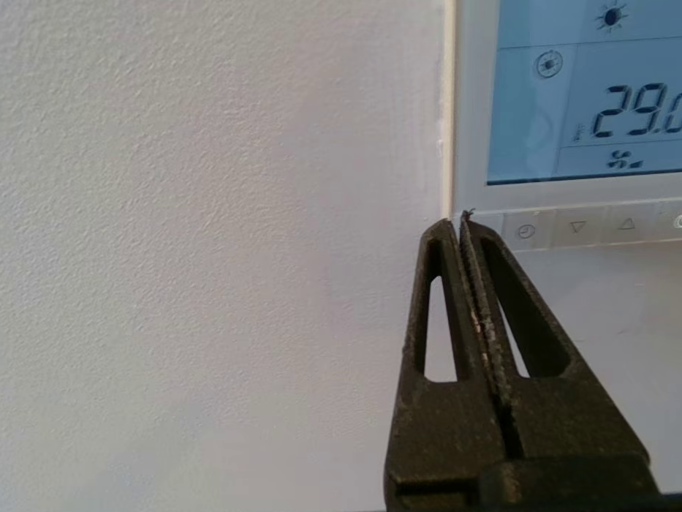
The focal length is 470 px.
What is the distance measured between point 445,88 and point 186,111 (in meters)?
0.075

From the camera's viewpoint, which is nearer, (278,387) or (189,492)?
(278,387)

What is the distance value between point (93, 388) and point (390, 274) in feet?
0.443

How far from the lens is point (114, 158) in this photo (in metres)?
0.150

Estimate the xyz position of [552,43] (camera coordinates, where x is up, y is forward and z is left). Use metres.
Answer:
(0.052, 0.111, -0.052)

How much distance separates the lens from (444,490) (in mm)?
65

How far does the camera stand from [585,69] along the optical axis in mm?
114

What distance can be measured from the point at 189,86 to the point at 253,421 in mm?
152

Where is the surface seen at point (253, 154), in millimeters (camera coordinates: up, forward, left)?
(31, 149, 27)

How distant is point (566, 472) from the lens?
0.060 meters

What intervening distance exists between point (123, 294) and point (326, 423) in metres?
0.107

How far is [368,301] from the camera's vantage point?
7.16 inches

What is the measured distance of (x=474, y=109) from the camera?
0.121 m

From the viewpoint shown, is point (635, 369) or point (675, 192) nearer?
point (675, 192)

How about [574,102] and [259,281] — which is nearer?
[574,102]

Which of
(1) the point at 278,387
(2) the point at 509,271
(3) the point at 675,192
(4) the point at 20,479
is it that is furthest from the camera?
(4) the point at 20,479

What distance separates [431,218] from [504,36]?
0.065 metres

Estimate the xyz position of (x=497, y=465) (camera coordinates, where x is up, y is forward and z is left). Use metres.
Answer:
(-0.029, 0.063, -0.022)

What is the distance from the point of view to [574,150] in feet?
0.418

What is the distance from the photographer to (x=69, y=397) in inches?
8.27

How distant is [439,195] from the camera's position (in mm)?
155

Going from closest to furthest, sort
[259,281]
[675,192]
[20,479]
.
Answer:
[675,192]
[259,281]
[20,479]
